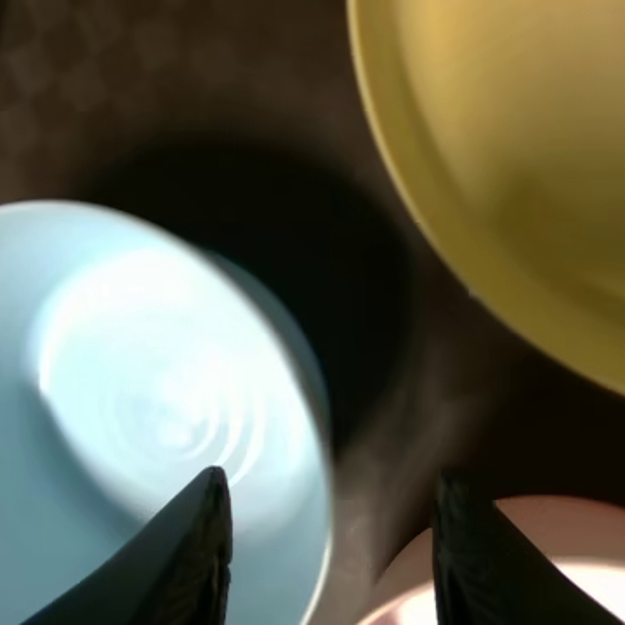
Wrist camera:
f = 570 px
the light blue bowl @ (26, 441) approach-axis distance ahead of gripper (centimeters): 6.7
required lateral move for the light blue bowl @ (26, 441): left
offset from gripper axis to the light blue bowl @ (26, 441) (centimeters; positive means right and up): (-9.2, -3.7)
